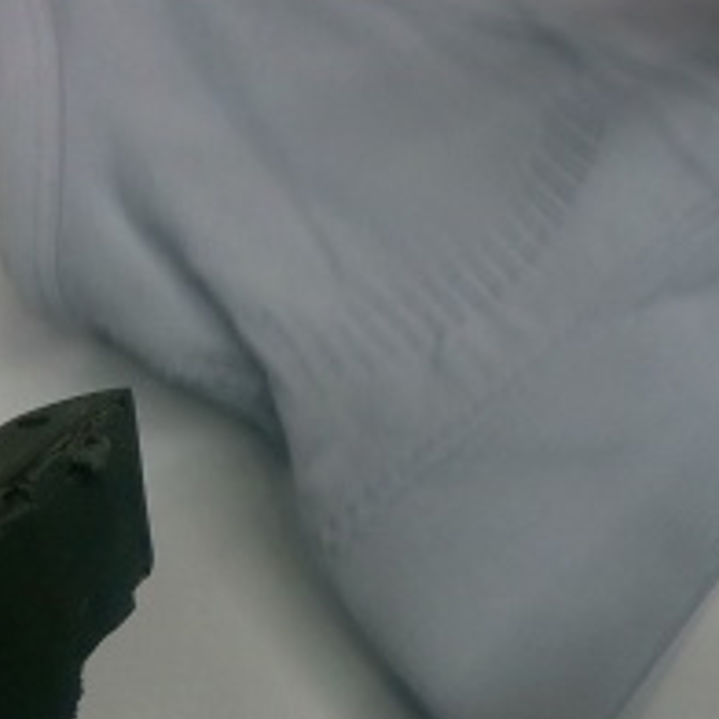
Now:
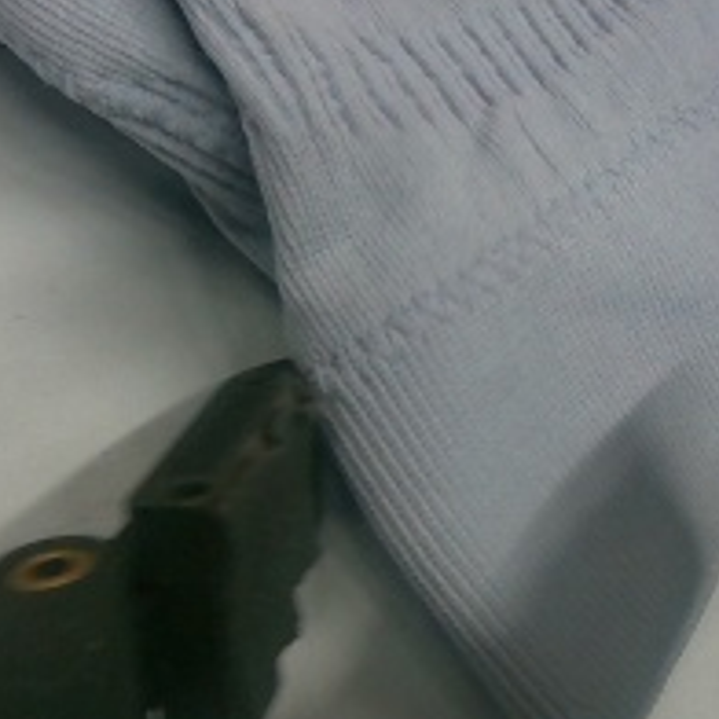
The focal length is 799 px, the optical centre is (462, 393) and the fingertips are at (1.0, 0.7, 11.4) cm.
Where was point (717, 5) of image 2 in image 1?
[622, 222]
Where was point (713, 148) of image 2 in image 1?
[629, 327]
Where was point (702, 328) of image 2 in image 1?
[627, 465]
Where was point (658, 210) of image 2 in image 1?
[580, 383]
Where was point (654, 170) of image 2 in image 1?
[575, 354]
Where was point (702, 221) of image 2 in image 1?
[622, 384]
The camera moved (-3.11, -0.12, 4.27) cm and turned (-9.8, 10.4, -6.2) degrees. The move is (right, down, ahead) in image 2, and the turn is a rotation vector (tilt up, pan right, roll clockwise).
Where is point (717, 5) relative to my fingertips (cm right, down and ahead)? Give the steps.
Same point in image 1: (622, 222)
Lens distortion: small
Without the rotation = (622, 222) rotated by (9.8, -10.4, 6.2) degrees = (505, 89)
Parallax in x = 505 - 717 = -212 px
Pixels from centre = 505 - 462 = 43 px
Depth = (focal length × move right - pixels from centre × move ahead) / parallax = (799 × (-3.11) - 43 × 4.27) / (-212) = (-2484.89 - 183.61) / (-212) = -2668.5 / (-212) = 12.6 cm
Right of the camera = (x - centre x) × depth / focal length = (717 - 462) × 12.6 / 799 = 4.0 cm
Down from the camera = (y - centre y) × depth / focal length = (5 - 393) × 12.6 / 799 = -6.1 cm
Offset = (right, down, depth) - fingertips = (4.0, -6.1, 12.6) - (1.0, 0.7, 11.4) = (3.0, -6.8, 1.2) cm
Would the fingertips close on that exact spot? no
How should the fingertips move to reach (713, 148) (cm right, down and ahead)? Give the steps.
Same point in image 1: (629, 327)
Lens distortion: small
Without the rotation = (629, 327) rotated by (9.8, -10.4, 6.2) degrees = (498, 200)
Parallax in x = 498 - 713 = -215 px
Pixels from centre = 498 - 462 = 36 px
Depth = (focal length × move right - pixels from centre × move ahead) / parallax = (799 × (-3.11) - 36 × 4.27) / (-215) = (-2484.89 - 153.72) / (-215) = -2638.61 / (-215) = 12.3 cm
Right of the camera = (x - centre x) × depth / focal length = (713 - 462) × 12.3 / 799 = 3.9 cm
Down from the camera = (y - centre y) × depth / focal length = (148 - 393) × 12.3 / 799 = -3.8 cm
Offset = (right, down, depth) - fingertips = (3.9, -3.8, 12.3) - (1.0, 0.7, 11.4) = (2.9, -4.5, 0.9) cm
Would the fingertips close on that exact spot? no
